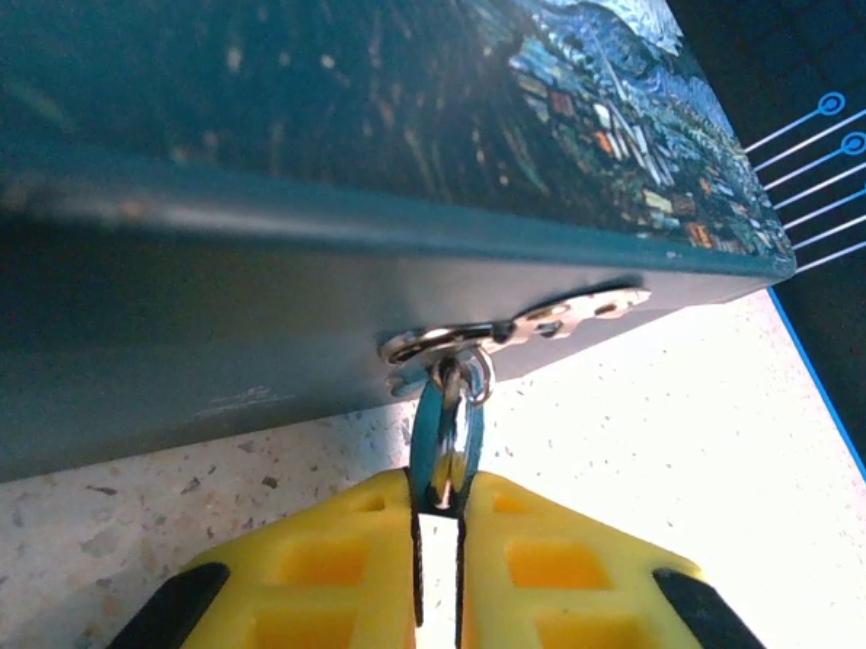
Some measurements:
If the photo is revealed on screen with an upward wipe, which of the small blue-teal padlock located at x=446, y=444 or the metal hasp located at x=511, y=332 shows up first? the small blue-teal padlock
Suppose the photo fades out column by column, beginning on the right. Is the Starry Night box located at x=258, y=169 gone before the middle of the picture? no
